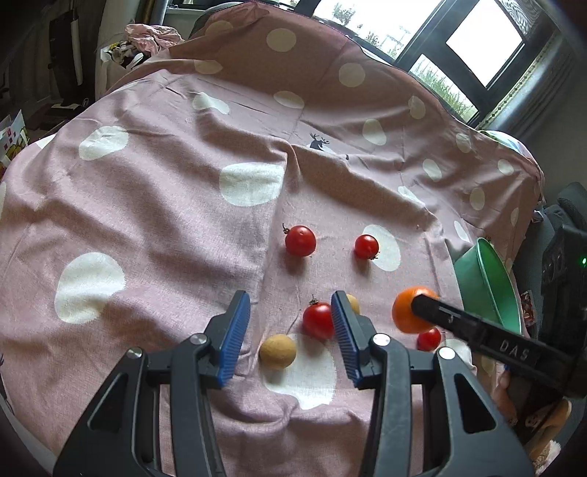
**How much farther than the surface at (235, 314) is the surface at (130, 255) from the camera in cm? Leave out the unit.**
5.5

**From where this photo was taken, how far away is the surface at (387, 288) in cm? Leave out the unit.**
24.5

**Please report the distance between the lens and the surface at (281, 177). In cm, please. Leave out the unit.**
22.0

**Of the surface at (410, 158) and the surface at (477, 255), is the latter farther from the camera? (Y/N)**
N.

**How far is the surface at (387, 288) away from the surface at (337, 401) in cm? Leave out the unit.**
14.5

**Could you estimate how far the surface at (337, 401) is from the camera in cm? Leave out the unit.**
14.4

